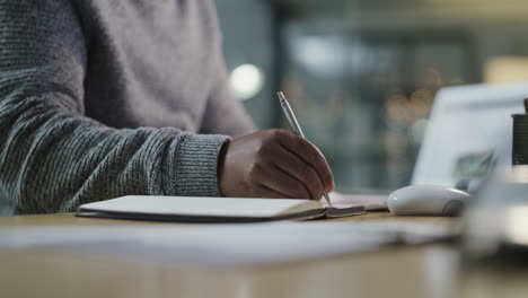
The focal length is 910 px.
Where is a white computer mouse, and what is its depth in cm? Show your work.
Pixel: (427, 201)
Edge pixels: (387, 202), (467, 200)
Apparent size = √((467 - 387)² + (202 - 200)²) = 80 px
Real size ≈ 7.6 cm
Depth = focal length × real size / apparent size = 910 × 7.6 / 80 = 86.5 cm
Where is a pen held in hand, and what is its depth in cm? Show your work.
Pixel: (295, 126)
Edge pixels: (279, 91), (331, 204)
Apparent size = √((331 - 279)² + (204 - 91)²) = 124 px
Real size ≈ 13.1 cm
Depth = focal length × real size / apparent size = 910 × 13.1 / 124 = 96.1 cm
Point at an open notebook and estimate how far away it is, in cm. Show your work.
Pixel: (212, 209)
Edge pixels: (79, 207), (363, 211)
Apparent size = √((363 - 79)² + (211 - 207)²) = 284 px
Real size ≈ 24.1 cm
Depth = focal length × real size / apparent size = 910 × 24.1 / 284 = 77.2 cm
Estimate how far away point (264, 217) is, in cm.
71.9
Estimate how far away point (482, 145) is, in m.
1.194
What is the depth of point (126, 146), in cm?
95.5
